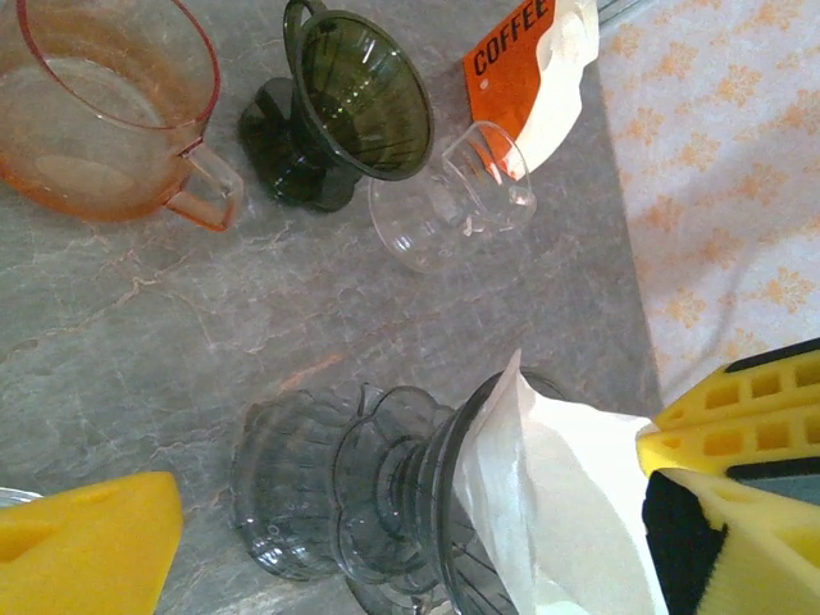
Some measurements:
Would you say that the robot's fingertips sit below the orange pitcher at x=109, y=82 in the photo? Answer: yes
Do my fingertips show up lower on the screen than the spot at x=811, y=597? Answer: no
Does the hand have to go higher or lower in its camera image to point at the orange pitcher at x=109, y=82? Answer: up
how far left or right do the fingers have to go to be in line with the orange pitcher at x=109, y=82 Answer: left by 17.0 centimeters
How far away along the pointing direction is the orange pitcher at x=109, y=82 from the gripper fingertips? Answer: 23.5 centimeters
